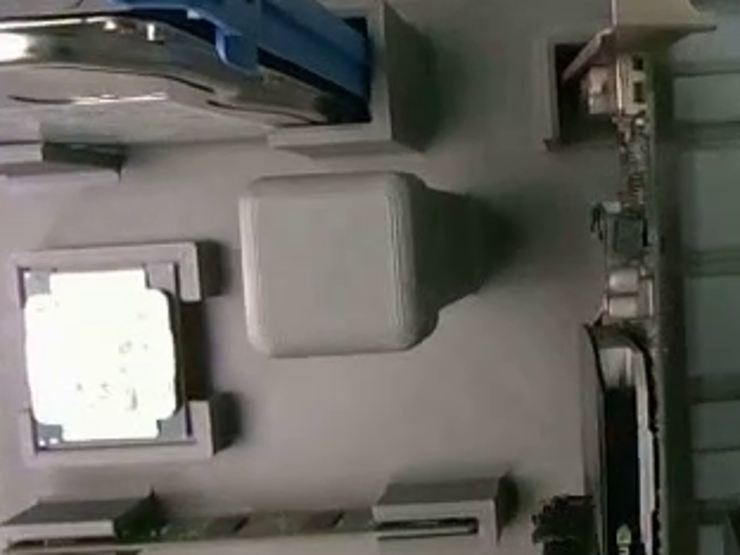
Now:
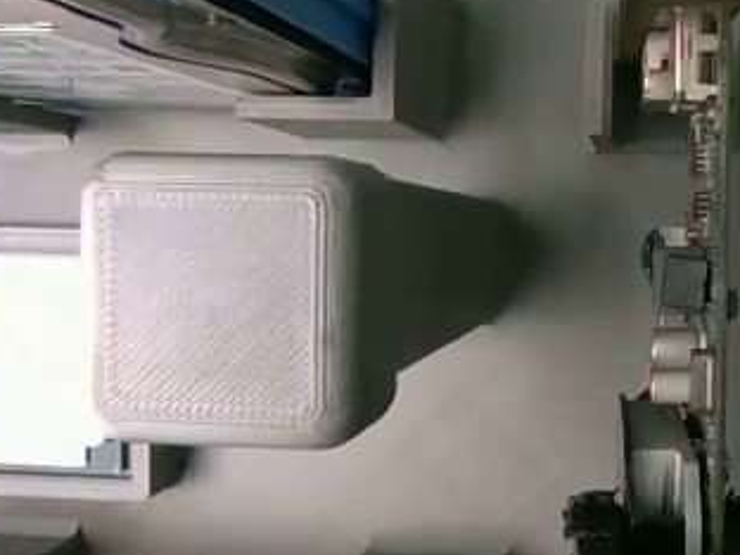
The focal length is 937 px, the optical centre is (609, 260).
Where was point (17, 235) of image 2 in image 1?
[86, 254]
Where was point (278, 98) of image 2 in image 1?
[301, 129]
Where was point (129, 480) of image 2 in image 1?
[194, 444]
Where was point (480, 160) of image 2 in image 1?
[454, 164]
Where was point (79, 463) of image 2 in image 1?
[152, 434]
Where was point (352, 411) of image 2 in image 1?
[420, 327]
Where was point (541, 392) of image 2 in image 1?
[521, 345]
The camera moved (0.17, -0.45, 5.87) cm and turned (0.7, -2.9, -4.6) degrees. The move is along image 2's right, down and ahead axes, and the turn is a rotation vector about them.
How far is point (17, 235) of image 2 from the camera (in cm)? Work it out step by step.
In image 1: (86, 254)
Lens distortion: too large to triangulate
Depth ~ 21.9 cm
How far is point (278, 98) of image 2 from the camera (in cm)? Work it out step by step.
In image 1: (301, 129)
Lens distortion: small
Corrected for the turn = (301, 129) rotated by (-0.7, 2.9, 4.6) degrees = (364, 121)
Parallax in x = 364 - 278 = 86 px
Pixels from centre = 364 - 609 = -245 px
Depth = (focal length * move right - pixels from centre * move ahead) / parallax = (937 * 0.17 - (-245) * 5.87) / 86 = (159.29 - (-1438.15)) / 86 = 1597.44 / 86 = 18.6 cm
